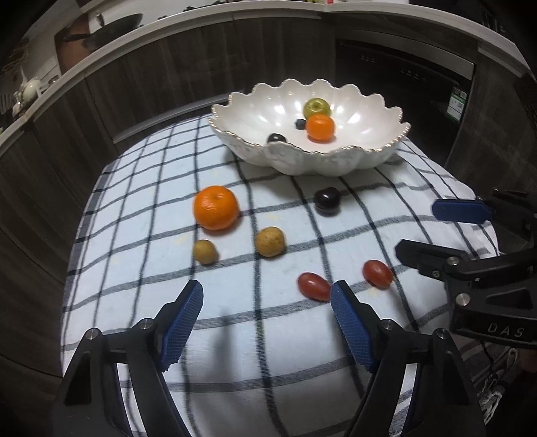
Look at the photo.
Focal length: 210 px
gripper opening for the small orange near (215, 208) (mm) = 45
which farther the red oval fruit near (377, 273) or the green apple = green apple
